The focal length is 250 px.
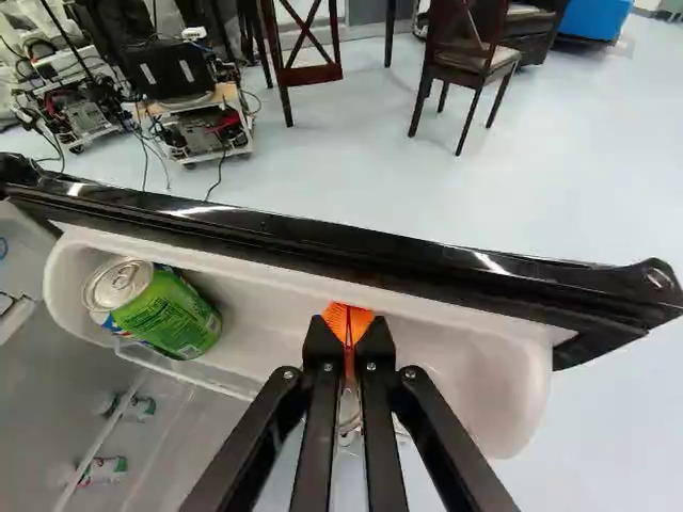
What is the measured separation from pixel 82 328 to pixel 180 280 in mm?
105

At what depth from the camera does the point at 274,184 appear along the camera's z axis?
145.6cm

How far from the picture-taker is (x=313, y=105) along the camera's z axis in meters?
1.987

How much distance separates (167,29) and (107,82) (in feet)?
2.393

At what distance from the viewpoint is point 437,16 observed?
125.5 centimetres

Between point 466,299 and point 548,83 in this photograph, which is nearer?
point 466,299

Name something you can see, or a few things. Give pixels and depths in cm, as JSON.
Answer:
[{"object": "wooden chair", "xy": [469, 62], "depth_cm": 127.0}]

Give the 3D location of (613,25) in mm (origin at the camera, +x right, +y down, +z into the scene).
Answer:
(2626, -2423, 2371)

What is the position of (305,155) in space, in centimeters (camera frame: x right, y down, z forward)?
(-28.9, -70.3, 161.0)

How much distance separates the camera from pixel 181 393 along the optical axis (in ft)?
2.048

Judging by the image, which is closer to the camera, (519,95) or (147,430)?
(147,430)

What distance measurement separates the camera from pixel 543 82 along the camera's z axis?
7.099 ft

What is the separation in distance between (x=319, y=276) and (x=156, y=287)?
162mm

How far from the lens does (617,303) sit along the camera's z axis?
116 millimetres

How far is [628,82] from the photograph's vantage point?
2216mm

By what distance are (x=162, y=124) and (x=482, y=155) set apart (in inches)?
73.11

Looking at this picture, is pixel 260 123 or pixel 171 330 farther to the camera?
pixel 260 123

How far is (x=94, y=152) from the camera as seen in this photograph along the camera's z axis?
1.677 meters
